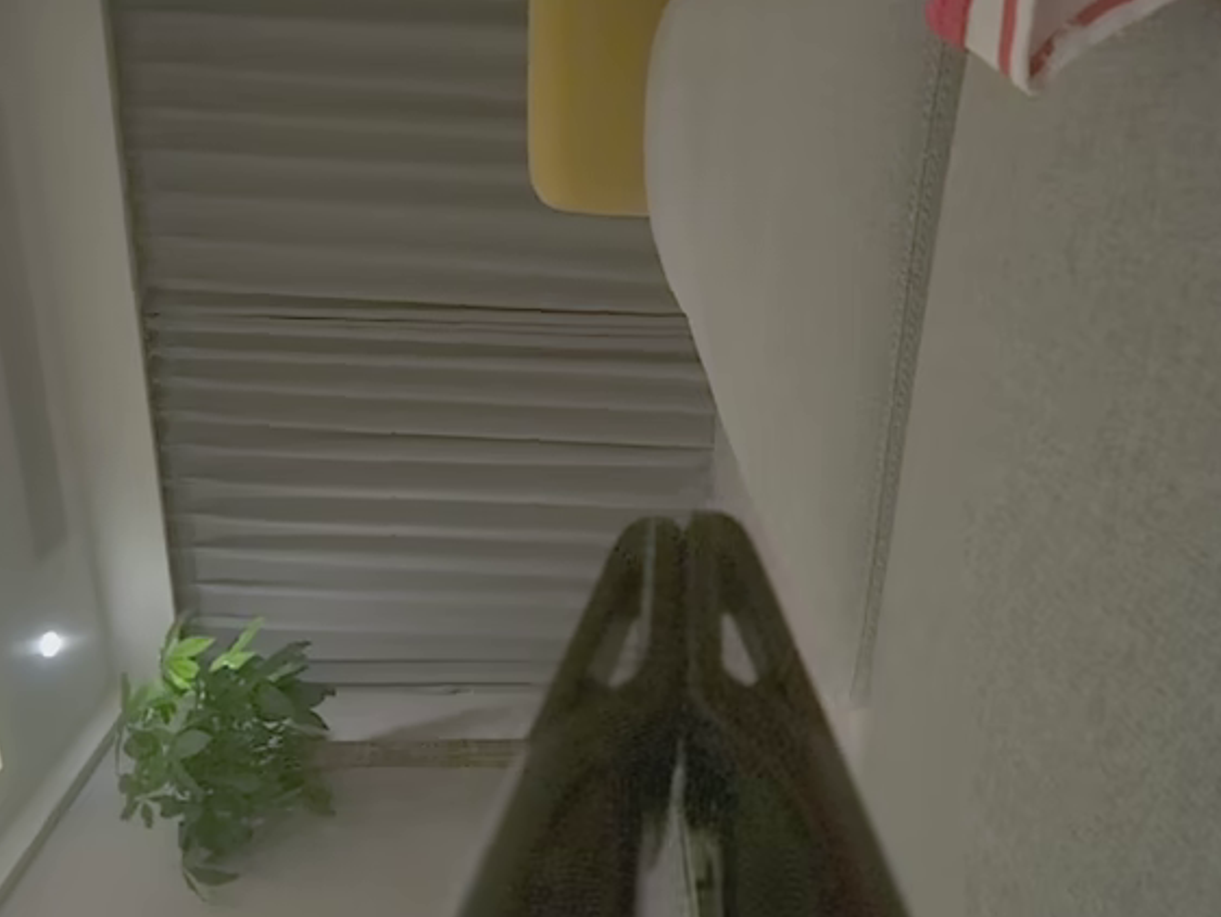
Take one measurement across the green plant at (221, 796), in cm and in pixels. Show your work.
Real size ≈ 76.5 cm
Edges: (220, 885), (225, 640)
Size in pixels = √((225 - 220)² + (885 - 640)²) = 245 px
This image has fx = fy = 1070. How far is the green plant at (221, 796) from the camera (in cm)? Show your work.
Depth = focal length · real size / size in pixels = 1070 · 76.5 / 245 = 334.1 cm
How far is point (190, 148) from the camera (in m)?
3.468
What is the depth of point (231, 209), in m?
3.546
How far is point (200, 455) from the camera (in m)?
3.875
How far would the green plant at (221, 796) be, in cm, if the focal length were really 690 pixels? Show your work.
Depth = focal length · real size / size in pixels = 690 · 76.5 / 245 = 215.4 cm
